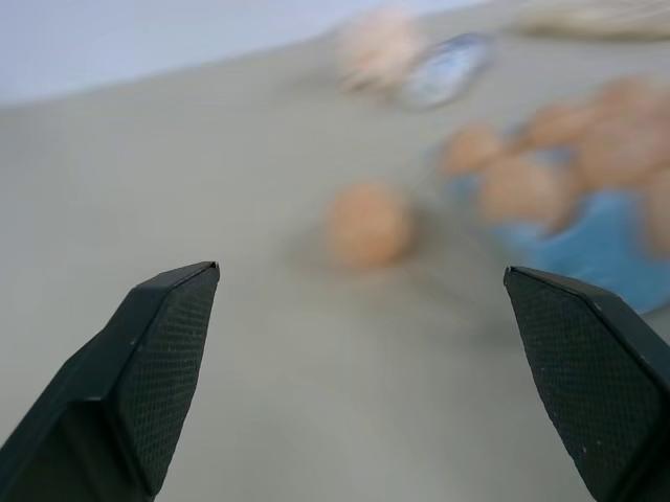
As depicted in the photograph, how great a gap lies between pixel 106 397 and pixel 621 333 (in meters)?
0.078

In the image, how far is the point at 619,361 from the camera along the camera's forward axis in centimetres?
6.4

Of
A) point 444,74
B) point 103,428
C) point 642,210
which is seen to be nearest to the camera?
point 103,428

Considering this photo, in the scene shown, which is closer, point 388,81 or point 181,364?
point 181,364

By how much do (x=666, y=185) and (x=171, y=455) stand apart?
0.217m

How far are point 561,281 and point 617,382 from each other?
0.079 ft

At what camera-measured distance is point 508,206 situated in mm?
193

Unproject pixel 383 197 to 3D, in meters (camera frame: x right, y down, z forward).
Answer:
(0.025, -0.029, 0.216)

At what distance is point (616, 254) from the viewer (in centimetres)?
17.4

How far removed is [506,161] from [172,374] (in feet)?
0.649

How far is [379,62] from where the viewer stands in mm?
420

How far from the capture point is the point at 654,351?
2.44 inches

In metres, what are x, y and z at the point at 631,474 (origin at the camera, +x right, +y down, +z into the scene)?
(0.044, 0.033, 0.061)

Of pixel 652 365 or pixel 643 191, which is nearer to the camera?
pixel 652 365

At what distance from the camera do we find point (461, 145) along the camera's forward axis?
0.231 metres

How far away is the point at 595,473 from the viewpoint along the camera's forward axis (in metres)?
0.068

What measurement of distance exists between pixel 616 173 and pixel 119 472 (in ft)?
0.728

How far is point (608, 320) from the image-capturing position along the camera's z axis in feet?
0.223

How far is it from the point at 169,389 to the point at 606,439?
0.242 feet

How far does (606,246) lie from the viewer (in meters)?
0.175

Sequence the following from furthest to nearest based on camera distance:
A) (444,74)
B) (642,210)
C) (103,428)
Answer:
(444,74)
(642,210)
(103,428)

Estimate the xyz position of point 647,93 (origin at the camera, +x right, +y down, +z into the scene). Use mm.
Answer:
(172, -88, 224)

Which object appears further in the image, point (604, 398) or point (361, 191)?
point (361, 191)
